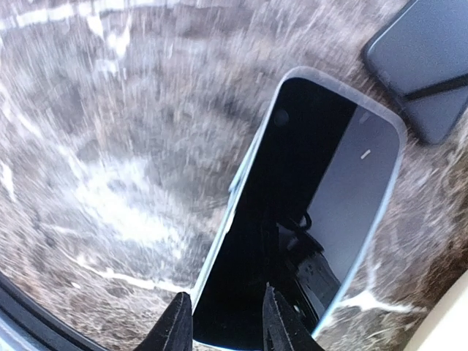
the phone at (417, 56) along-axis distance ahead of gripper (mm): 66
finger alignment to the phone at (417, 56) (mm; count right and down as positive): +112, -105
